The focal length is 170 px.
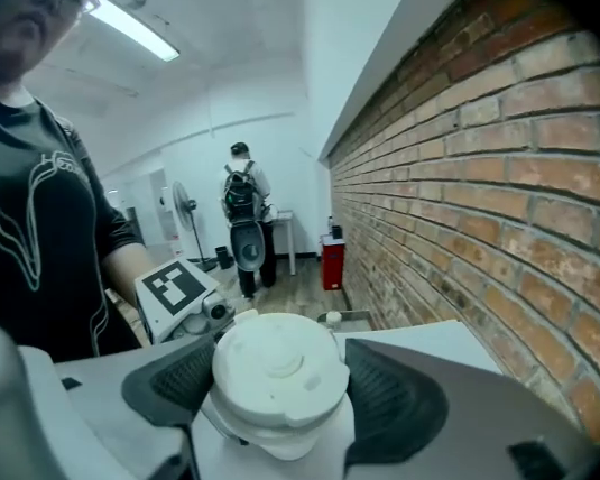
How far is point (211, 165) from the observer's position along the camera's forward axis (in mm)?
2274

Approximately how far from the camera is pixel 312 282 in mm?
1976

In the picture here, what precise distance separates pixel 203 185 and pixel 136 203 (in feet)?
5.64

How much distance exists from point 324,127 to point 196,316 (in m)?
1.49

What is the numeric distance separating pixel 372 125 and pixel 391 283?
0.75 metres

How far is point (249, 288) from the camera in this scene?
1.71 m

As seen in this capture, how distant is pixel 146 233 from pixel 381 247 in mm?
3999

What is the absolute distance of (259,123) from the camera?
2.09m

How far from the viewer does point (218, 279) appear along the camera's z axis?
210.8 cm

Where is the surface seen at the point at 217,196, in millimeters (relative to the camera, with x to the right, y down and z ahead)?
(-1282, -696, 2425)

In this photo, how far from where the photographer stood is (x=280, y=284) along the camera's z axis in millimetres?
1968

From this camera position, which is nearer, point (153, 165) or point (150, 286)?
point (150, 286)

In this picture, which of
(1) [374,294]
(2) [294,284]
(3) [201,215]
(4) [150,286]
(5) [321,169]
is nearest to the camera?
(4) [150,286]

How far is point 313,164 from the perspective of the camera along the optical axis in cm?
221.0

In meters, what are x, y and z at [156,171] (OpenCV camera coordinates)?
(-2.480, -1.284, 2.277)

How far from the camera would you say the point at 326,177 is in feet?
7.33

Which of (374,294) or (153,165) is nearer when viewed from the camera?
(374,294)
